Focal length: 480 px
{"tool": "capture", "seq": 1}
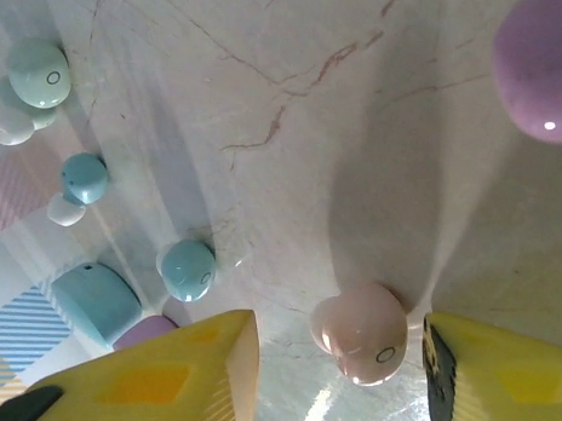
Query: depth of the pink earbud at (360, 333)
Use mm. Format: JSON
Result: {"estimate_mm": 86}
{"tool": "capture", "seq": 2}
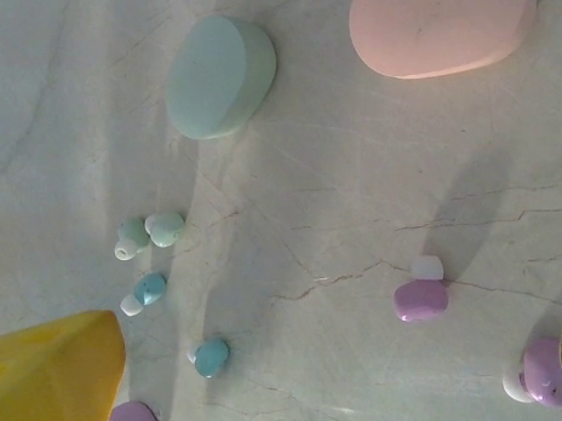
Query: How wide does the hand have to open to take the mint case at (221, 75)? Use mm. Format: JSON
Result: {"estimate_mm": 45}
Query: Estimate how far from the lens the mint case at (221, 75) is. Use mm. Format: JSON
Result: {"estimate_mm": 201}
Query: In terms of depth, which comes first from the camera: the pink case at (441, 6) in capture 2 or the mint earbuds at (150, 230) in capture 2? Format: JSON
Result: {"estimate": "pink case"}
